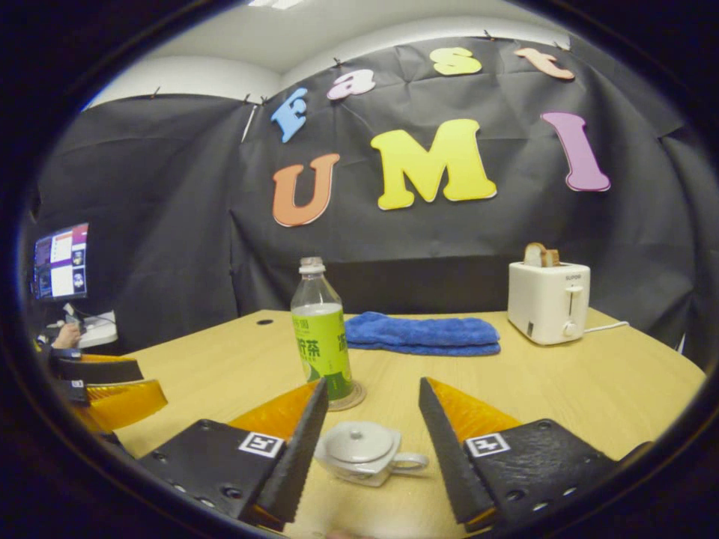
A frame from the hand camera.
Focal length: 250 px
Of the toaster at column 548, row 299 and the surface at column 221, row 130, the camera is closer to the toaster at column 548, row 299.
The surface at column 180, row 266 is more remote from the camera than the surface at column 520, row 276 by 40.9 centimeters.
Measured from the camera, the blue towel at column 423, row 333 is 43.5 centimeters away.
